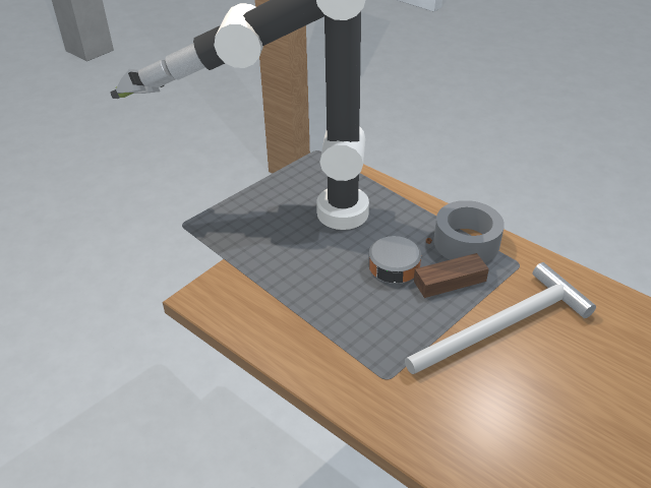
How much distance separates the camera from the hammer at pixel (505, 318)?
1016 mm.

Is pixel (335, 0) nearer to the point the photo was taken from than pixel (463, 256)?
Yes.

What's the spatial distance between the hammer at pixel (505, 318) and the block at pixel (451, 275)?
113 mm.

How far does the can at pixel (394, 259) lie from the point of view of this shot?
1099 mm.

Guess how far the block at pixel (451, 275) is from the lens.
1081 mm.

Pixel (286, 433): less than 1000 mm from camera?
No.

